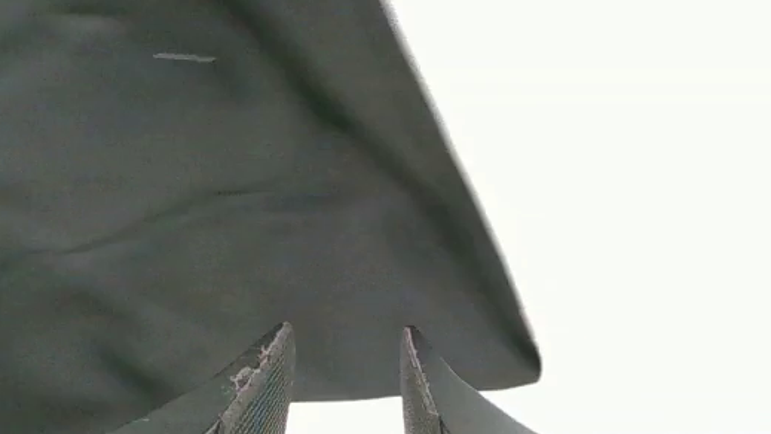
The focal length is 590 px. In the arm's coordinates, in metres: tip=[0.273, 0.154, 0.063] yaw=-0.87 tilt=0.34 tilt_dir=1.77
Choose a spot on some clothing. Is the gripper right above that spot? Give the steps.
Clothing: at (179, 208)
Where the gripper would land: (399, 223)
Error right in the picture ≈ -0.076 m
Error up in the picture ≈ -0.004 m
Picture right, in the arm's axes = (cos(yaw), sin(yaw)) = (cos(-0.87), sin(-0.87)) = (0.645, -0.764)
Picture up, in the arm's axes = (-sin(yaw), cos(yaw)) = (0.764, 0.645)
Move = error right * picture right + error up * picture up = -0.076 * (0.645, -0.764) + (-0.004) * (0.764, 0.645) = (-0.052, 0.055) m
Target = tip + move = (0.273, 0.154) + (-0.052, 0.055) = (0.221, 0.209) m
Distance to move = sqrt((-0.052)^2 + 0.055^2) = 0.076 m
Lined up (within 0.02 m)? 0.076 >= 0.02, so no
